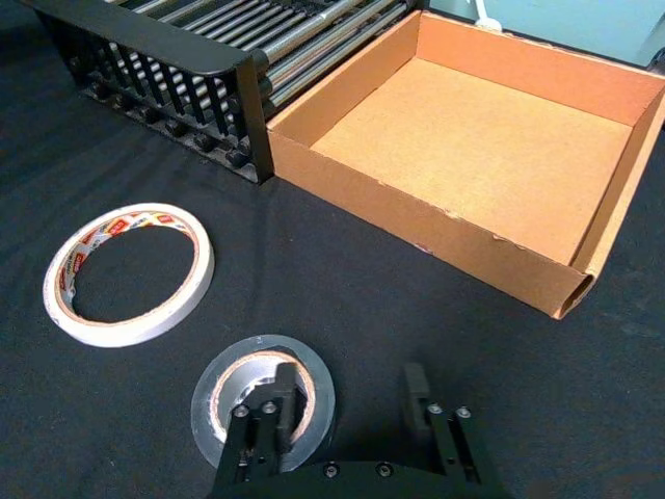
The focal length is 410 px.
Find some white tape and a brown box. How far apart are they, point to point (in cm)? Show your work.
White tape: pixel (137, 330), depth ≈ 20.6 cm
Brown box: pixel (495, 150), depth ≈ 29.2 cm
Offset across the image ≈ 24.3 cm
Depth offset = 29.2 - 20.6 = 8.6 cm
Total distance = sqrt(offset across the image^2 + depth offset^2) = sqrt(24.3^2 + 8.6^2) = 25.8 cm
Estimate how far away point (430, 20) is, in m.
0.35
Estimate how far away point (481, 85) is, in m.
0.34
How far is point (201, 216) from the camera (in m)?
0.27
